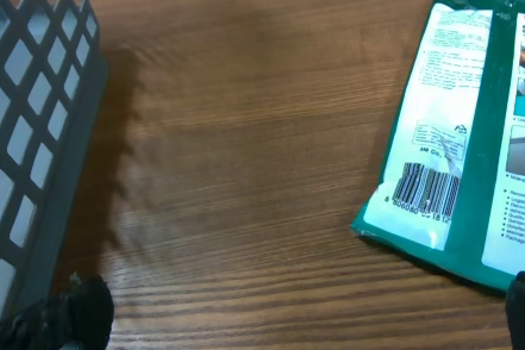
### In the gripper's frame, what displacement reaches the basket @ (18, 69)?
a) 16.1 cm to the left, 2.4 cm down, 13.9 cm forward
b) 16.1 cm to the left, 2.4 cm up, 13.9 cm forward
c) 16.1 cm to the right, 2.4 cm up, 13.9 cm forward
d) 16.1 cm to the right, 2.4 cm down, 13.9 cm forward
b) 16.1 cm to the left, 2.4 cm up, 13.9 cm forward

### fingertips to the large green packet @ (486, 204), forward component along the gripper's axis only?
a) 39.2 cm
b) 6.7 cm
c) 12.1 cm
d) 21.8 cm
c) 12.1 cm

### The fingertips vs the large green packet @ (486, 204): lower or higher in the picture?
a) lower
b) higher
a) lower

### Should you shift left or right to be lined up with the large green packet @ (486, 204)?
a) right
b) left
a) right

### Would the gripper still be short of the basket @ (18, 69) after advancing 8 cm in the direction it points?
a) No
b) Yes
b) Yes

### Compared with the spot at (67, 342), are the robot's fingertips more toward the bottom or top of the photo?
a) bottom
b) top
b) top

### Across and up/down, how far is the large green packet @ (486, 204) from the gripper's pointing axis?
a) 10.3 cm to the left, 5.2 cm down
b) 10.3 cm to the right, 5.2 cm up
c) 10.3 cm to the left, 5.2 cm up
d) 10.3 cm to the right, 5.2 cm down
d) 10.3 cm to the right, 5.2 cm down

